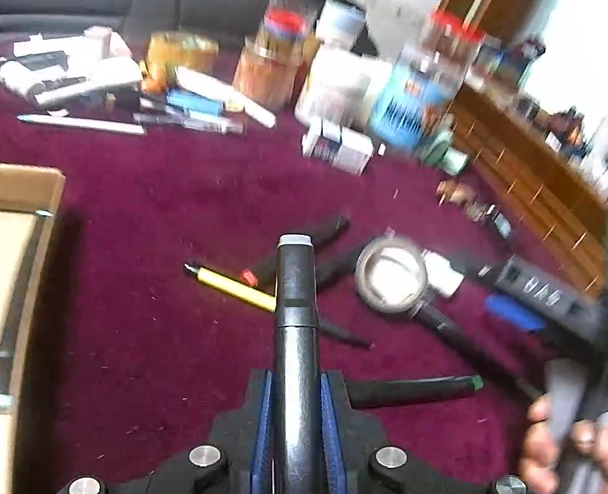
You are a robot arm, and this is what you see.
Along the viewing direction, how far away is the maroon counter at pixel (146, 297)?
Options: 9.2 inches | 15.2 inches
9.2 inches
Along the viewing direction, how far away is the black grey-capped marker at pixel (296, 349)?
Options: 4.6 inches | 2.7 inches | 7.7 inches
4.6 inches
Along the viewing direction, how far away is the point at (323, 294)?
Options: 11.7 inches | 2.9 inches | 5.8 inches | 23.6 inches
11.7 inches
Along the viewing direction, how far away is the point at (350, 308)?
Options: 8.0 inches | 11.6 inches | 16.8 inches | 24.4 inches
11.6 inches
